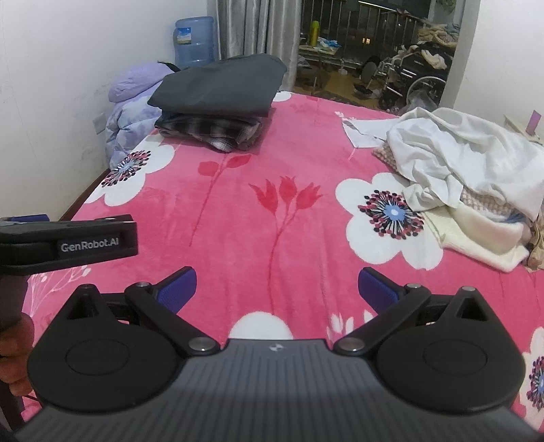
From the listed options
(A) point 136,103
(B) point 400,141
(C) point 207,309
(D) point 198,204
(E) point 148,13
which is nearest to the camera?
(C) point 207,309

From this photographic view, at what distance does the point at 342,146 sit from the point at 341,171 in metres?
0.103

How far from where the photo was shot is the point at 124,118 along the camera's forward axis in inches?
31.64

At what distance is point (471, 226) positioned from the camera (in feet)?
1.206

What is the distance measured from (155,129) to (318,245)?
54.8 centimetres

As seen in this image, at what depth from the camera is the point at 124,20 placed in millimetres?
863

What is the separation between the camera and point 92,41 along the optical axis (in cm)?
75.0

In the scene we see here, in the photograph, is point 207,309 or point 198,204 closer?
point 207,309

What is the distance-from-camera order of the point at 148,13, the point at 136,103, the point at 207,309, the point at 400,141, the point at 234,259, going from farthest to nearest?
1. the point at 148,13
2. the point at 136,103
3. the point at 400,141
4. the point at 234,259
5. the point at 207,309

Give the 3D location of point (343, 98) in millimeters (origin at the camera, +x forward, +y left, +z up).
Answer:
(2173, -634, 1046)

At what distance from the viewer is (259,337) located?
27.6 cm

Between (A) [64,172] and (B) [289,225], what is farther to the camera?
(A) [64,172]

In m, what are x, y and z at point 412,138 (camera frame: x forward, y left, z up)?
(0.515, -0.318, 0.165)

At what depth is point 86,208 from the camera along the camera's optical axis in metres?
0.415

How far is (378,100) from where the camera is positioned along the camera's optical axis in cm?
212.7

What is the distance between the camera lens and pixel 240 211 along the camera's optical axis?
0.416 m

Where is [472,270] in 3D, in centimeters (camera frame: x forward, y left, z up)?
(34.3, -35.2, -11.2)

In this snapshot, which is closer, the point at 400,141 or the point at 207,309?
the point at 207,309

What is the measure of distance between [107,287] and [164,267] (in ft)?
0.318

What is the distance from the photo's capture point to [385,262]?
357 millimetres

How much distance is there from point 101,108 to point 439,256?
4.819 ft

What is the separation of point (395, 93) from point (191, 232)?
7.382 ft

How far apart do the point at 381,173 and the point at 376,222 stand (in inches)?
6.35
